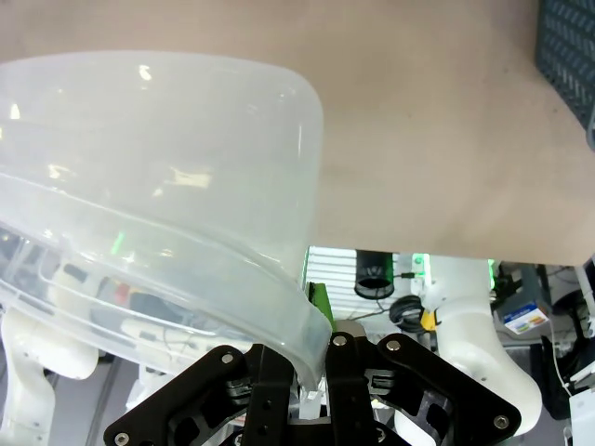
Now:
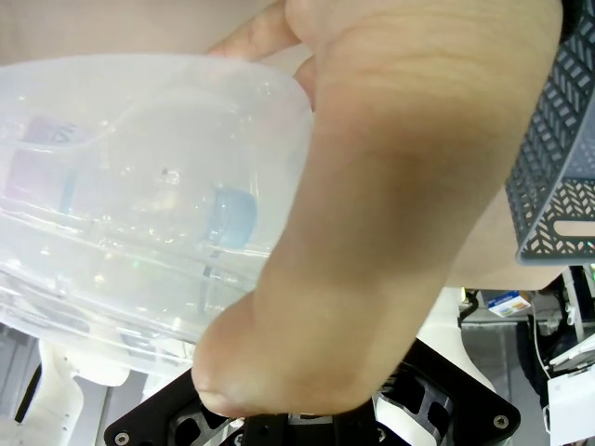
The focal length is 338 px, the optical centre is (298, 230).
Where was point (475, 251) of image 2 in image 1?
[516, 199]
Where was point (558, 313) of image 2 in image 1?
[571, 334]
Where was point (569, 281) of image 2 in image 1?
[588, 291]
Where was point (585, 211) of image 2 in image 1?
out of view
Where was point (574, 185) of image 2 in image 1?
out of view
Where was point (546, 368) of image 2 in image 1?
[566, 385]
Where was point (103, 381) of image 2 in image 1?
[66, 373]
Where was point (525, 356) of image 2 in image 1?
[541, 378]
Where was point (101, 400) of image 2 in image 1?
[90, 419]
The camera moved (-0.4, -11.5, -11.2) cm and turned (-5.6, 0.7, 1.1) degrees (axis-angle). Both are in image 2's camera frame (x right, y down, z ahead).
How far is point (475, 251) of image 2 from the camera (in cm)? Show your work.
In image 1: (516, 199)
Lens distortion: too large to triangulate
Estimated depth ≈ 47.9 cm
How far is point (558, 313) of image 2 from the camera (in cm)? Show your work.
In image 1: (571, 334)
Lens distortion: too large to triangulate
Estimated depth ≈ 232.7 cm
